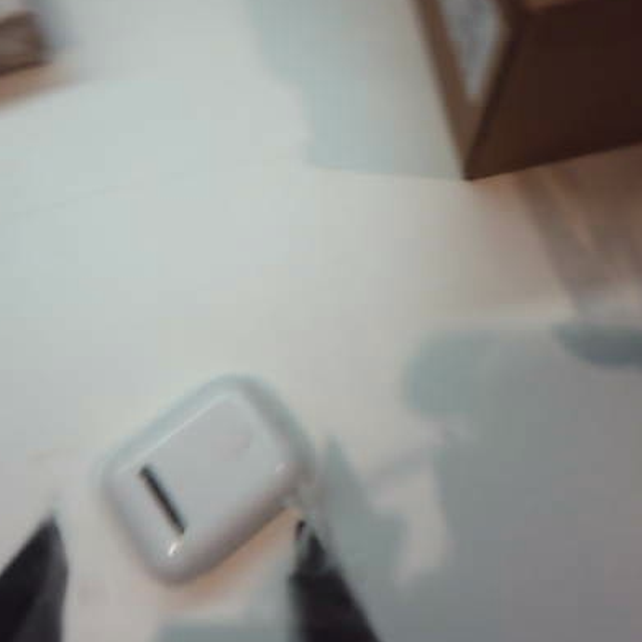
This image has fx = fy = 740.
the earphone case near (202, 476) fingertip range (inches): 5.1
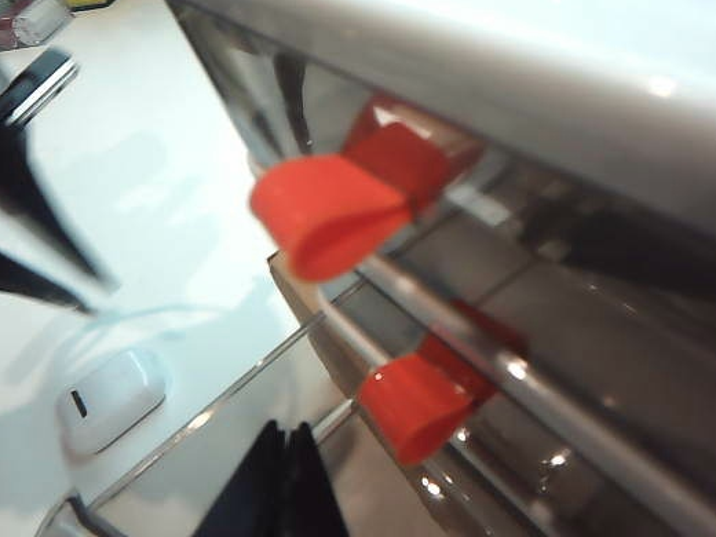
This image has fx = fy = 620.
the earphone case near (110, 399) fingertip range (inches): 12.0
